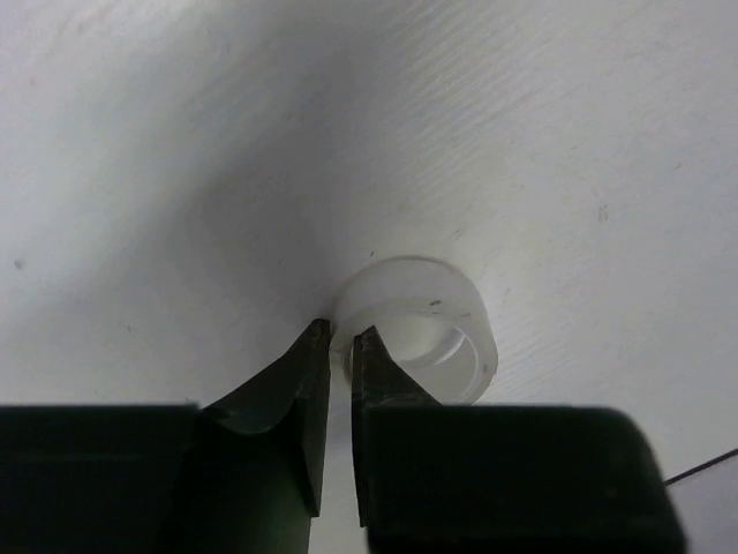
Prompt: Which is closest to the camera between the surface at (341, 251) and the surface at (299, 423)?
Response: surface at (299, 423)

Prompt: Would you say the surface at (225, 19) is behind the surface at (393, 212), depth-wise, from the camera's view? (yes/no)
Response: No

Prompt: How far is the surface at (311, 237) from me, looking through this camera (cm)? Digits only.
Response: 13.2

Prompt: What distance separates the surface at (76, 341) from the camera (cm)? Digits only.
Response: 13.8

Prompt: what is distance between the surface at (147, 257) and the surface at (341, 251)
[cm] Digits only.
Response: 5.5

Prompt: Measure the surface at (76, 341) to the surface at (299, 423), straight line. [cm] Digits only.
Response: 9.4

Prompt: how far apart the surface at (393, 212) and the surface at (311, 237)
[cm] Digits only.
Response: 2.5

